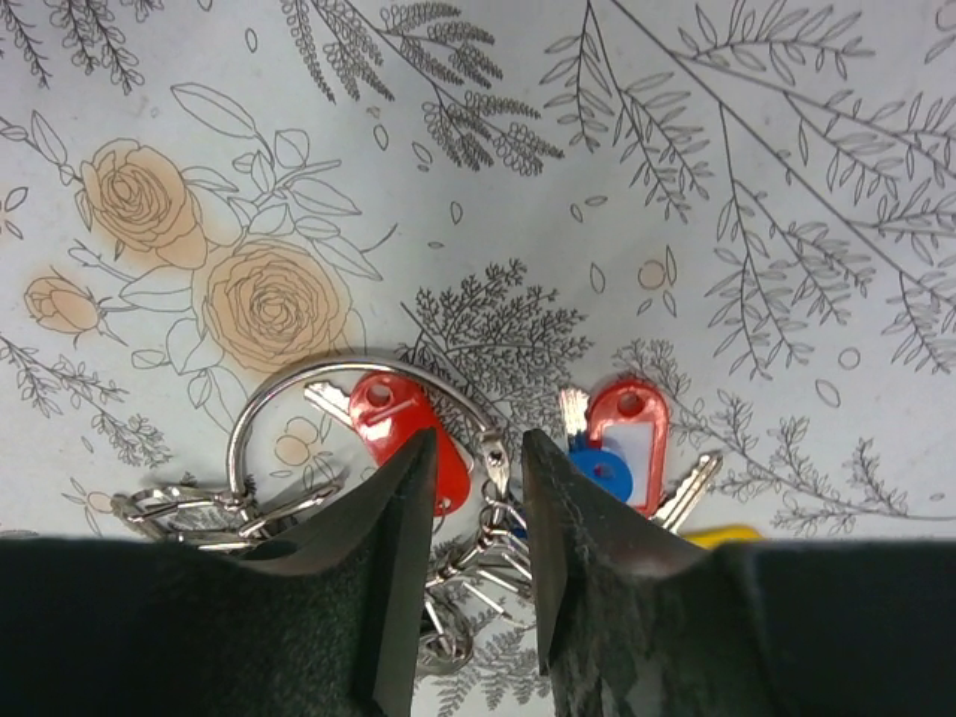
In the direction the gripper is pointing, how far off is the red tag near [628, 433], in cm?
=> about 1.1cm
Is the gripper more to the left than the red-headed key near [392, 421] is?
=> no
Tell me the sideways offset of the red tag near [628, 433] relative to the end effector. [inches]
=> right by 1.7in
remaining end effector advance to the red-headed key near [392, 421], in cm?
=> about 1.2cm
